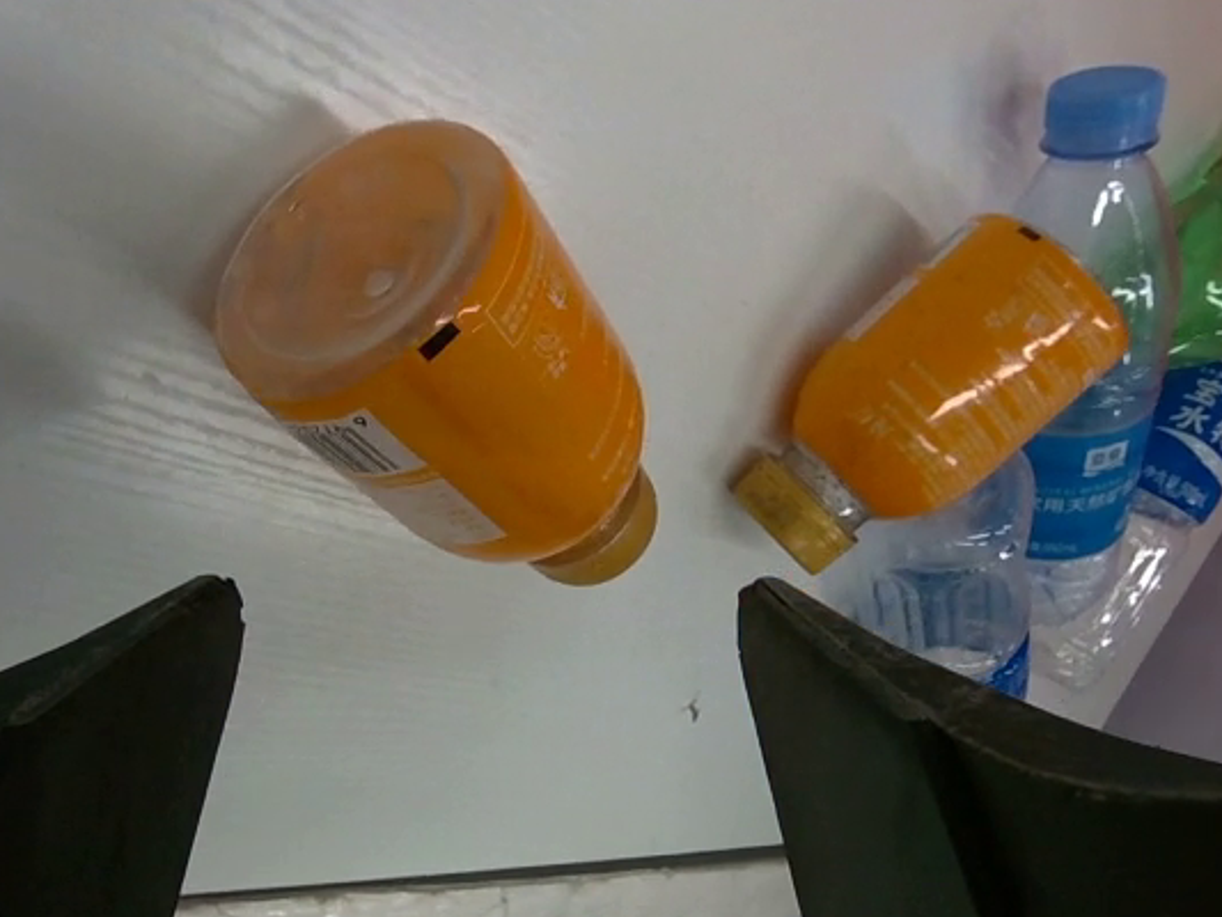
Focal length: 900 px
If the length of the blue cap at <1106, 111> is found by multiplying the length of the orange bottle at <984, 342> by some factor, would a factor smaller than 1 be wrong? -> No.
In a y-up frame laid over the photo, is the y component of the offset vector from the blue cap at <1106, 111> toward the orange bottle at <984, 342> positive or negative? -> Negative.
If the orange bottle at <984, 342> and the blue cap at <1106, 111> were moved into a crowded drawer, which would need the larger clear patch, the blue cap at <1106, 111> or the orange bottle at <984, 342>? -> The orange bottle.
